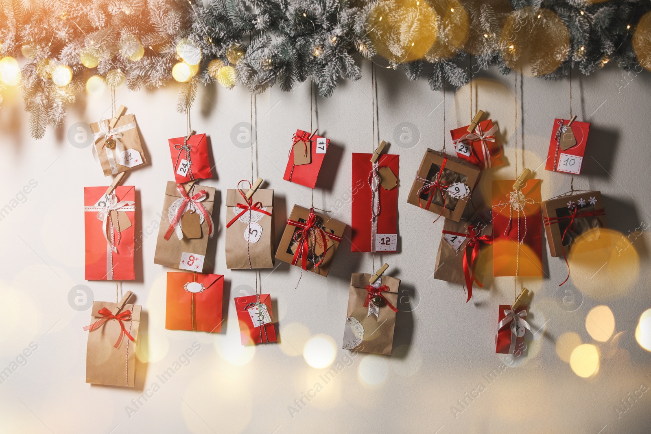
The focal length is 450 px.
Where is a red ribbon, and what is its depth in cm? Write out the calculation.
Pixel: (569, 227)
Edge pixels: (558, 286), (578, 207)
Size in the image = √((578 − 558)² + (286 − 207)²) = 81 px
Actual size ≈ 16.5 cm
Distance from the camera = focal length × actual size ÷ size in the image = 450 × 16.5 ÷ 81 = 91.7 cm
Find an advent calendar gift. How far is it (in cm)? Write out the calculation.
Pixel: (375, 203)
Edge pixels: (374, 154), (374, 250)
Size in the image = 250 − 154 = 96 px
Actual size ≈ 20.6 cm
Distance from the camera = focal length × actual size ÷ size in the image = 450 × 20.6 ÷ 96 = 96.6 cm
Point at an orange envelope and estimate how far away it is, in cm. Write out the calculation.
Pixel: (194, 302)
Edge pixels: (194, 273), (194, 330)
Size in the image = 330 − 273 = 57 px
Actual size ≈ 12.8 cm
Distance from the camera = focal length × actual size ÷ size in the image = 450 × 12.8 ÷ 57 = 101.1 cm
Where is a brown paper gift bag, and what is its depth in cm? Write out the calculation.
Pixel: (112, 343)
Edge pixels: (108, 385), (127, 291)
Size in the image = √((127 − 108)² + (385 − 291)²) = 96 px
Actual size ≈ 21.6 cm
Distance from the camera = focal length × actual size ÷ size in the image = 450 × 21.6 ÷ 96 = 101.2 cm
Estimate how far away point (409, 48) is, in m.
0.853
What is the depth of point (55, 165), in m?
1.043
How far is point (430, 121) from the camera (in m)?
0.947
